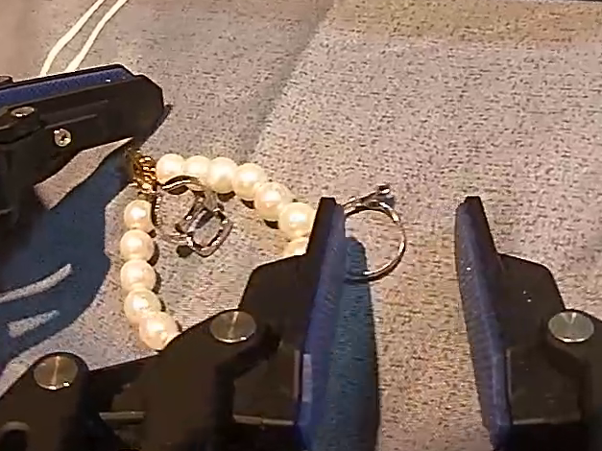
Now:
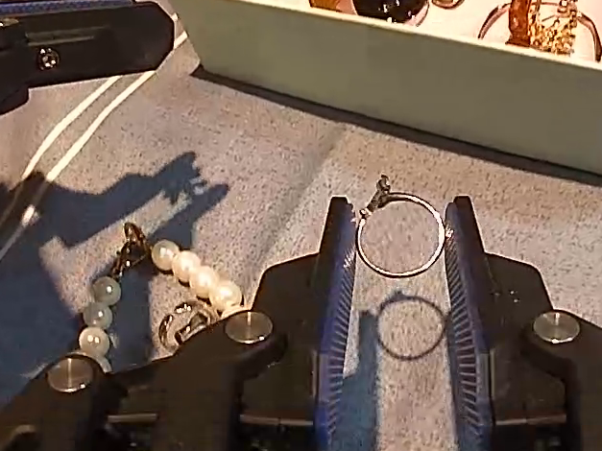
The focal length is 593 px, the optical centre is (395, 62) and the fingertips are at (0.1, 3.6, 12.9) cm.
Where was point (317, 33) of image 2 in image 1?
out of view
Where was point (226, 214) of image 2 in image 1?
[221, 95]
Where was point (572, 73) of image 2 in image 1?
out of view
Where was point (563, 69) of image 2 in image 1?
out of view
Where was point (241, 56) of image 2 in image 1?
out of view
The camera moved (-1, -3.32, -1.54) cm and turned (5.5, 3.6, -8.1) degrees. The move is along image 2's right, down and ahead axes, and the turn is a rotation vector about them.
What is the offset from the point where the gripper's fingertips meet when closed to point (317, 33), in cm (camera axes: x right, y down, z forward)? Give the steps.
In image 1: out of view, so can't triangulate
Depth ≈ 19.4 cm
Right of the camera = (x - centre x) * depth / focal length = (317 - 395) * 19.4 / 593 = -2.6 cm
Down from the camera = (y - centre y) * depth / focal length = (33 - 62) * 19.4 / 593 = -0.9 cm
Offset = (right, down, depth) - fingertips = (-2.6, -0.9, 19.4) - (0.1, 3.6, 12.9) = (-2.7, -4.5, 6.5) cm
Between the fingers? no
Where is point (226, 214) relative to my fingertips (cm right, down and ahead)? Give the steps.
In image 1: (221, 95)
Lens distortion: too large to triangulate
Depth ≈ 18.9 cm
Right of the camera ≈ -5.7 cm
Down from the camera ≈ 5.1 cm
Offset = (right, down, depth) - fingertips = (-5.7, 5.1, 18.9) - (0.1, 3.6, 12.9) = (-5.8, 1.5, 6.0) cm
Between the fingers? no
